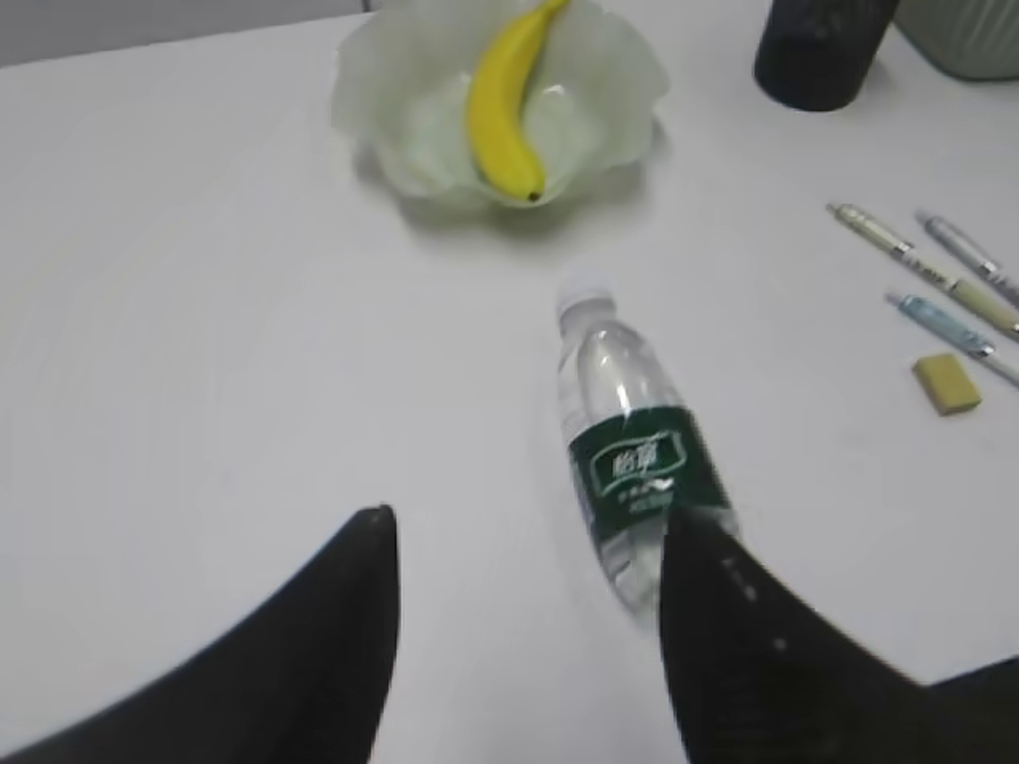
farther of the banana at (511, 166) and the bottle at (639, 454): the banana
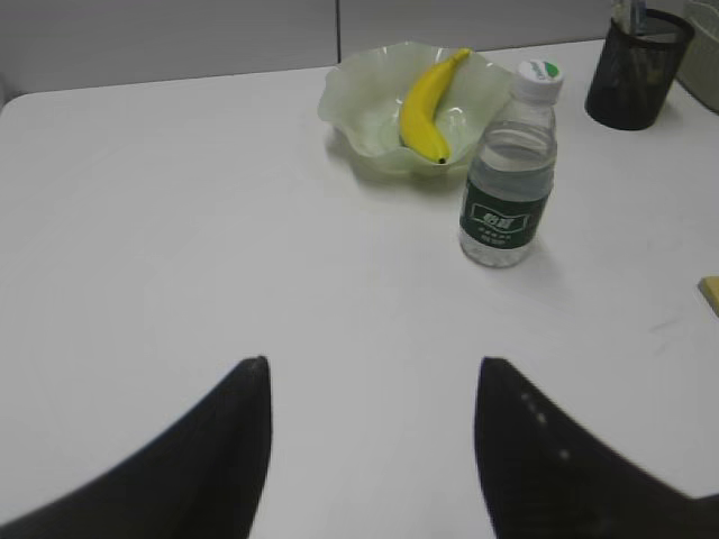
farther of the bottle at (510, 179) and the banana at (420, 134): the banana
